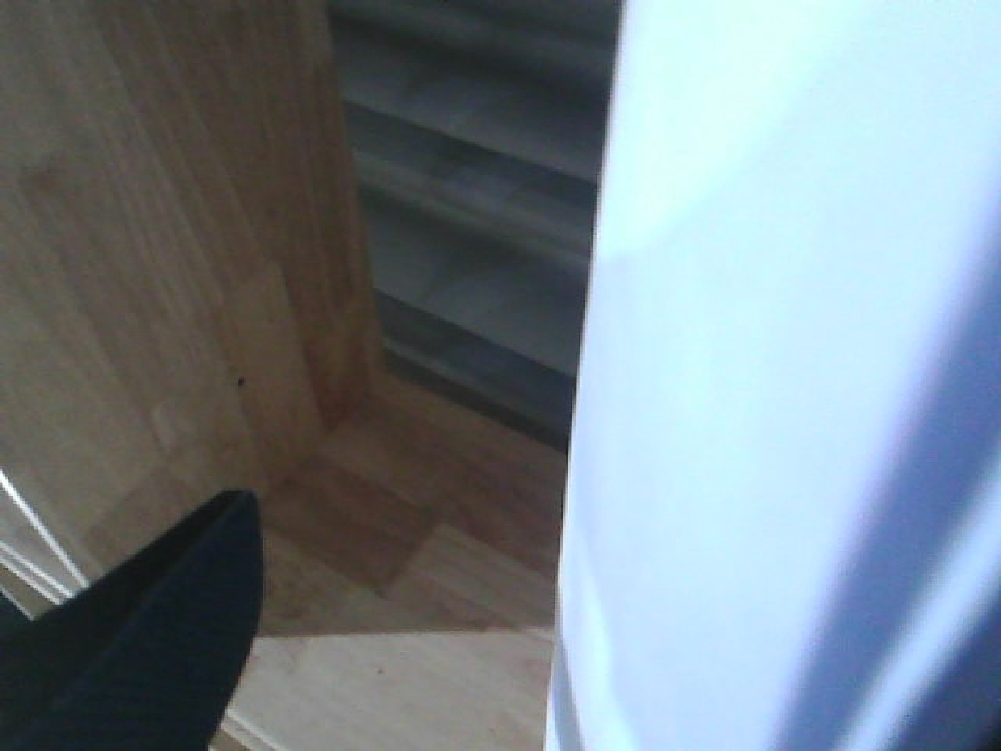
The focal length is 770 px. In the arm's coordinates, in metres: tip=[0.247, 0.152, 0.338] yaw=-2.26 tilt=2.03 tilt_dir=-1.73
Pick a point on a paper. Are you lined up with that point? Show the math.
Paper: at (751, 393)
Going straight down, the gripper lands at: (623, 610)
Gap right in the picture ≈ 0.000 m
Gap up in the picture ≈ -0.053 m, ignoring height (the point only appears above the landing spot because of the viewpoint)
Picture right, in the arm's axes = (cos(yaw), sin(yaw)) = (cos(-2.26), sin(-2.26)) = (-0.636, -0.772)
Picture up, in the arm's axes = (-sin(yaw), cos(yaw)) = (0.772, -0.636)
Move = gap right * picture right + gap up * picture up = 0.000 * (-0.636, -0.772) + (-0.053) * (0.772, -0.636) = (-0.041, 0.034) m
Goal = tip + move = (0.247, 0.152) + (-0.041, 0.034) = (0.206, 0.186) m
Distance to move = sqrt((-0.041)^2 + 0.034^2) = 0.053 m
Lined up (within 0.02 m)? 0.053 >= 0.02, so no
